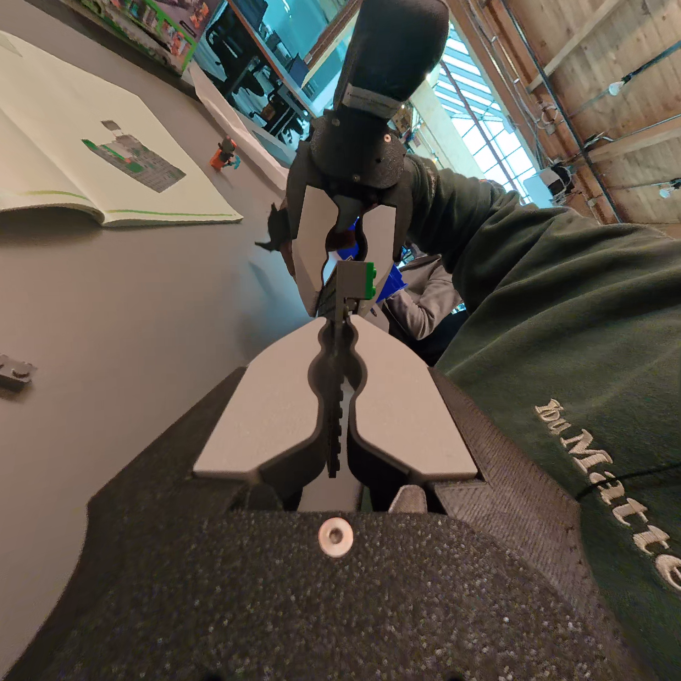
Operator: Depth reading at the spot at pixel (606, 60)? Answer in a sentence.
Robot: I'd estimate 121 inches.
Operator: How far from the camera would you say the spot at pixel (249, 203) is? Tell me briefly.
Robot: About 17 inches from the camera.
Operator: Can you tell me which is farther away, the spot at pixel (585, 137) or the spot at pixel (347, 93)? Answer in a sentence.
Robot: The spot at pixel (585, 137) is deeper.
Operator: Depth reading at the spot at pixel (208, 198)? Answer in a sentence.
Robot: The depth is 13 inches.
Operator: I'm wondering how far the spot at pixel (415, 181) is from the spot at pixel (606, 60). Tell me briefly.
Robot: Just about 190 inches.
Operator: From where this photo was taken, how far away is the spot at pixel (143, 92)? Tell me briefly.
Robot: 14 inches from the camera.
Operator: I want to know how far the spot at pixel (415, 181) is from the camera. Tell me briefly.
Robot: 12 inches or so.
